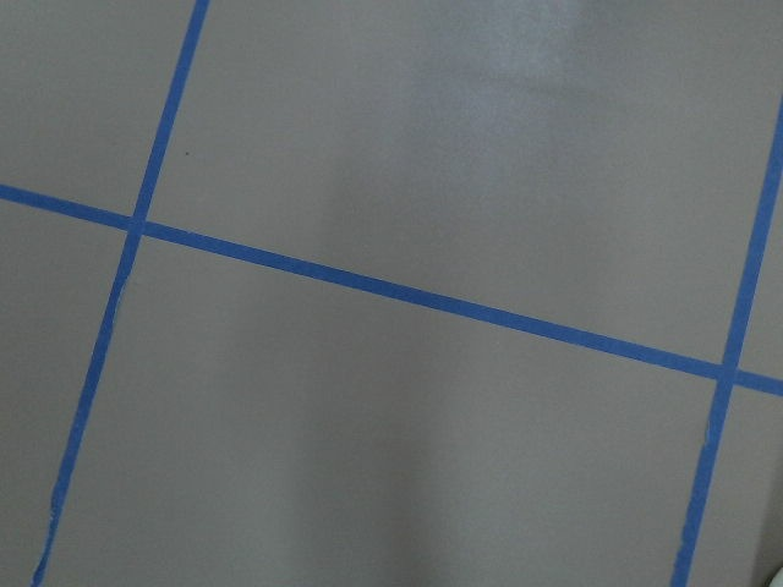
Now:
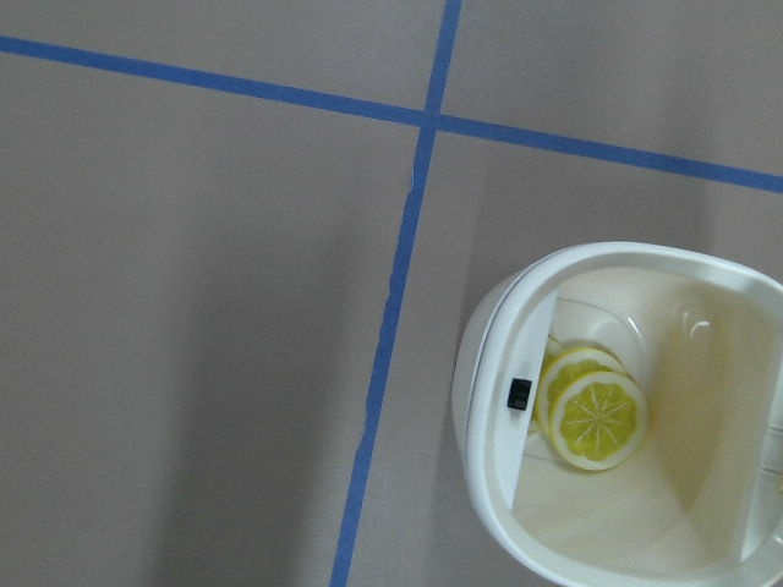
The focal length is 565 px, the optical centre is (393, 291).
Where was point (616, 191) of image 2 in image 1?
out of view
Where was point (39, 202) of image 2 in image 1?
[339, 425]
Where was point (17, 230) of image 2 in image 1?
[317, 451]
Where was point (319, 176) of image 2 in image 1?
[616, 422]
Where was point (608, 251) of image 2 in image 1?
out of view
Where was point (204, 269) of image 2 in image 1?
[498, 505]
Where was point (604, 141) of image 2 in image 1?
out of view
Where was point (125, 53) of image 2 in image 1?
[429, 287]
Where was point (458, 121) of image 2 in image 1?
[757, 378]
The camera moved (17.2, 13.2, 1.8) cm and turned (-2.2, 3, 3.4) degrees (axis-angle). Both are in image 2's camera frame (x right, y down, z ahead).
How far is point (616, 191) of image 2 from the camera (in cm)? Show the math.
Same point in image 1: out of view, so can't triangulate
Estimated depth ~ 34.7 cm
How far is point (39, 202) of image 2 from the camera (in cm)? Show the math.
Same point in image 1: (339, 425)
Lens distortion: small
With the camera's turn undone = (339, 425) rotated by (2.2, -3, -3.4) degrees = (317, 407)
Parallax in x = 317 - 39 = 278 px
Pixels from centre = 317 - 393 = -76 px
Depth = (focal length * move right - pixels from centre * move ahead) / parallax = (565 * 17.2 - (-76) * 1.8) / 278 = (9718 - (-136.8)) / 278 = 9854.8 / 278 = 35.4 cm
